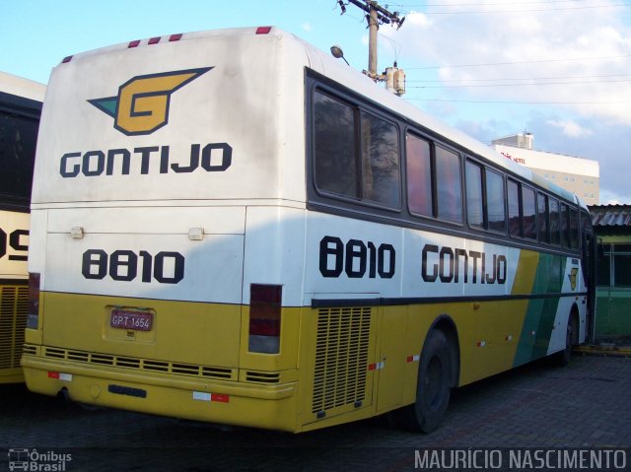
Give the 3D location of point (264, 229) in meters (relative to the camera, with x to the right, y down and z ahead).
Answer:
(-0.36, -0.05, 4.89)

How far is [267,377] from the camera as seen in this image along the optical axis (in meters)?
4.81

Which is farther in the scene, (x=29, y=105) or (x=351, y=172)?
(x=29, y=105)

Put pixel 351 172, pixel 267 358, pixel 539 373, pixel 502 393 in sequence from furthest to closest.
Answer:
pixel 539 373, pixel 502 393, pixel 351 172, pixel 267 358

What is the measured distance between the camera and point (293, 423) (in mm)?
4895

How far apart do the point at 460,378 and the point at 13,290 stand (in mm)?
4943

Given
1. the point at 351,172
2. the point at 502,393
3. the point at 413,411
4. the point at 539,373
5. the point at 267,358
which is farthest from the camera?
the point at 539,373

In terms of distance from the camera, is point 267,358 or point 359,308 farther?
point 359,308

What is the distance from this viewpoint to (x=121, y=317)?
5.42m

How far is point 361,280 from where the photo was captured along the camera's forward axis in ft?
18.9

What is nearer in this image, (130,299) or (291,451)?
(130,299)

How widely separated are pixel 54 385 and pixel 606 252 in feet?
55.6

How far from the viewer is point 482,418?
26.9ft

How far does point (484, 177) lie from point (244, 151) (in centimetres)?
460

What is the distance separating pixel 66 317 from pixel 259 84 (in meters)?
2.50

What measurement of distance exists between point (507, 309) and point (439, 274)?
2699mm

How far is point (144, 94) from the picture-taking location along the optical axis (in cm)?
557

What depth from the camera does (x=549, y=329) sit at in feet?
38.2

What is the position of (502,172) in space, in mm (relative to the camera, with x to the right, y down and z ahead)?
(2570, -868, 9469)

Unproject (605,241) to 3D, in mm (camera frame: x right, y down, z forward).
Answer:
(7983, 163, 18922)

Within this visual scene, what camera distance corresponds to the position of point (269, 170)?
4.93 meters

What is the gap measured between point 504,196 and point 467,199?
151 cm

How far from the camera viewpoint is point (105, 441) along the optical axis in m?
6.67
